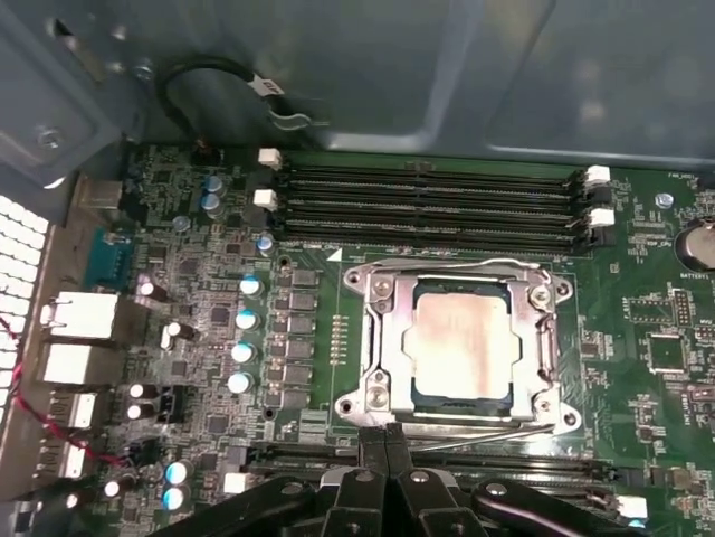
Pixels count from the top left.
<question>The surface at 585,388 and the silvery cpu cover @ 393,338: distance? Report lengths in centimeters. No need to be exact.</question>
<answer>Roughly 9 centimeters.</answer>
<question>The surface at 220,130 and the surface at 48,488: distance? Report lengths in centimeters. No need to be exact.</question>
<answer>Roughly 16 centimeters.</answer>
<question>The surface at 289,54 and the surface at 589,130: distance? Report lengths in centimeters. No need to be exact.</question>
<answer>Roughly 13 centimeters.</answer>
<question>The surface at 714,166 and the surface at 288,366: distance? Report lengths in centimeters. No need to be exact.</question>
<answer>Roughly 22 centimeters.</answer>
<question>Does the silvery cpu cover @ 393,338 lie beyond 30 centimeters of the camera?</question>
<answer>No.</answer>
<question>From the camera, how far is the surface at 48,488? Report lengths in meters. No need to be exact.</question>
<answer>Roughly 0.17 meters.</answer>
